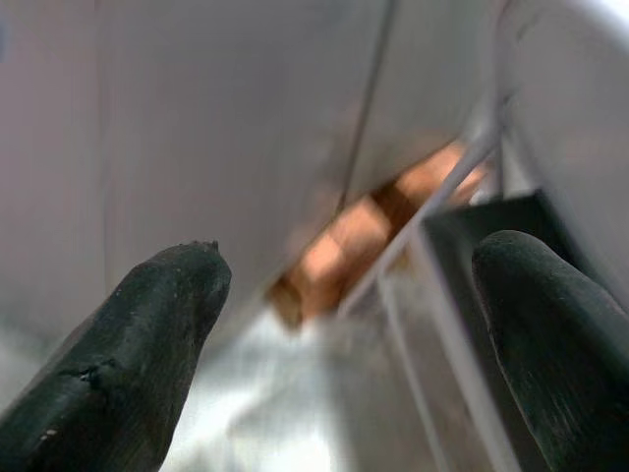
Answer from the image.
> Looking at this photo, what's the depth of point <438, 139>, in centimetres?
It's roughly 90.1 cm from the lens.
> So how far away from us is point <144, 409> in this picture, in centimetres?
That's 6.1 cm.
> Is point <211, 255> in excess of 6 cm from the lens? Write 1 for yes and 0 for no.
1
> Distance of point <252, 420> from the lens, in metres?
It's roughly 0.763 m from the lens.
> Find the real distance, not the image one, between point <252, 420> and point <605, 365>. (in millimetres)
Somewhere around 801 mm.
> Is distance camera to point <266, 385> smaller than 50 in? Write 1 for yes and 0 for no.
1
